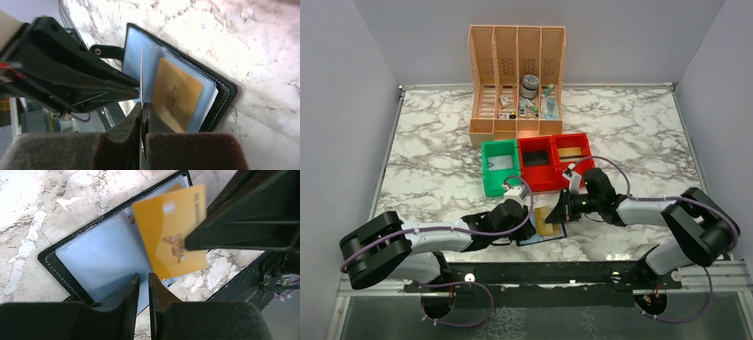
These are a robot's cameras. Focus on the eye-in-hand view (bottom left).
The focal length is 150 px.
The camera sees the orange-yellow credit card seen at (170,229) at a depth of 0.128 m.
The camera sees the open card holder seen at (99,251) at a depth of 0.127 m.
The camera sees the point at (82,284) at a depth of 0.123 m.
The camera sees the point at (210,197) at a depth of 0.193 m.
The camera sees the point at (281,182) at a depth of 0.101 m.
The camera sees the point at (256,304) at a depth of 0.310 m.
